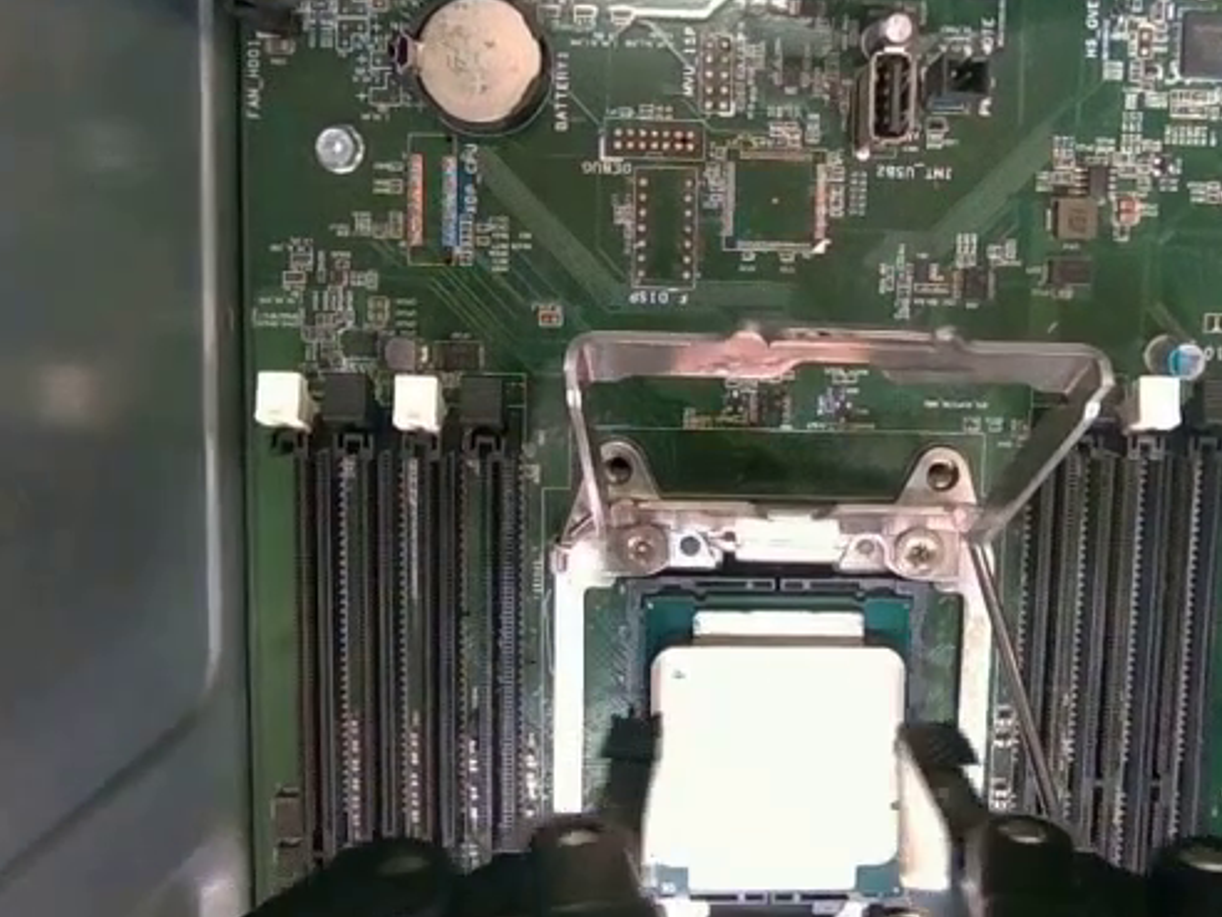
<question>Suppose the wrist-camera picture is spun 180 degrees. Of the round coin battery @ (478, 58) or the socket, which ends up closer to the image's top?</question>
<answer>The socket</answer>
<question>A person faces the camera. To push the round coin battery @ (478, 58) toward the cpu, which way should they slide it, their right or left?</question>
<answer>Left</answer>
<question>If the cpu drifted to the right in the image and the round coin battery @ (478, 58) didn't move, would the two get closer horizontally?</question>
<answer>No</answer>
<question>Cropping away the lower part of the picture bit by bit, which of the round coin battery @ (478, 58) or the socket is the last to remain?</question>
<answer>The round coin battery</answer>
